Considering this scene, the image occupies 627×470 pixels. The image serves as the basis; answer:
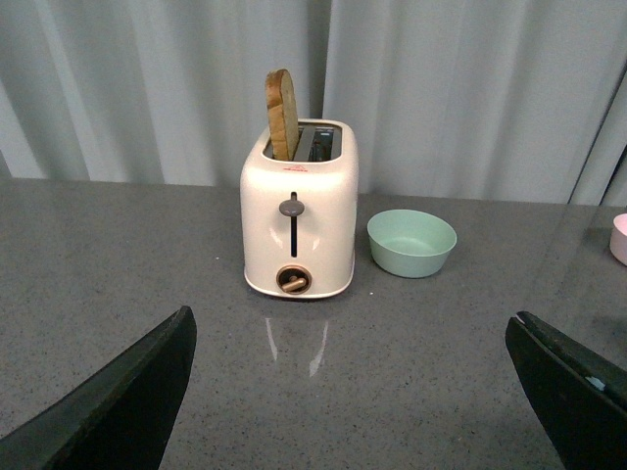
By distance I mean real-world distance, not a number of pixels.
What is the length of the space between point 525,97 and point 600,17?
13.3cm

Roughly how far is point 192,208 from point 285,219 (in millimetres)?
341

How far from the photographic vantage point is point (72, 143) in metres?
0.725

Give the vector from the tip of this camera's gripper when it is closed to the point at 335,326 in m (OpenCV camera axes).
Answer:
(0.016, 0.075, 0.336)

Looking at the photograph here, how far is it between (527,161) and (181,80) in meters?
0.609

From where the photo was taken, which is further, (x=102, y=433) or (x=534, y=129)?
(x=534, y=129)

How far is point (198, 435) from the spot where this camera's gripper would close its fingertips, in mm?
284

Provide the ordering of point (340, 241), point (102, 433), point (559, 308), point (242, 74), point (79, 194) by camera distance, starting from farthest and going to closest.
point (79, 194)
point (242, 74)
point (559, 308)
point (340, 241)
point (102, 433)

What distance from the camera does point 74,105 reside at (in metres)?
0.653

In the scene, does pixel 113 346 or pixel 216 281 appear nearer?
pixel 113 346

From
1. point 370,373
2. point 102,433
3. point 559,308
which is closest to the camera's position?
point 102,433

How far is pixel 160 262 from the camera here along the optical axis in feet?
1.767

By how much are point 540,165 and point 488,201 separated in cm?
10.4

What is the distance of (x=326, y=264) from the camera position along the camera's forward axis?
1.418 ft

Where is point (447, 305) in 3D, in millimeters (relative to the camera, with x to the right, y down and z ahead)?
(162, 78, 472)

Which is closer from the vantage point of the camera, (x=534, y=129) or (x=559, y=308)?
(x=559, y=308)

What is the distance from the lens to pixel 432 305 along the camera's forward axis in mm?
472

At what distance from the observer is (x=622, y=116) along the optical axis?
63.1cm

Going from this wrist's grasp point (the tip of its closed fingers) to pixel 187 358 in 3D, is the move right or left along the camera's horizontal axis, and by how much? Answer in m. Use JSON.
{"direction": "left", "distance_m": 0.040}

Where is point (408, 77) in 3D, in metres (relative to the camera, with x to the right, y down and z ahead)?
(0.153, -0.261, 0.625)

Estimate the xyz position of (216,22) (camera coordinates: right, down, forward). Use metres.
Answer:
(-0.151, -0.340, 0.603)

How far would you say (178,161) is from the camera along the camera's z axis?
72.3 cm

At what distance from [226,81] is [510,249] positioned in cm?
52.8

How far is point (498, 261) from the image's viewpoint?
55.8 centimetres

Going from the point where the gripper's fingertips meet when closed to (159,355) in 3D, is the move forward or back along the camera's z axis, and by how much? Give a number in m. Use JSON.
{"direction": "back", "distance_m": 0.021}

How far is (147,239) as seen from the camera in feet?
1.946

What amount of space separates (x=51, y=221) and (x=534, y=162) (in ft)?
2.726
